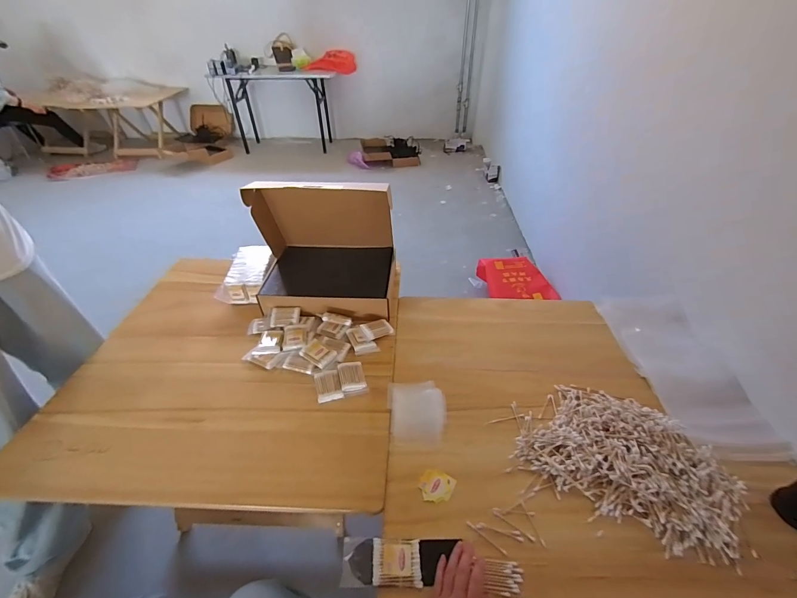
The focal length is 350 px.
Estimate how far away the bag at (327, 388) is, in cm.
79.6
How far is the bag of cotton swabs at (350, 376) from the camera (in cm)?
81.0
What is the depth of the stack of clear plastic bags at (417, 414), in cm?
76.2
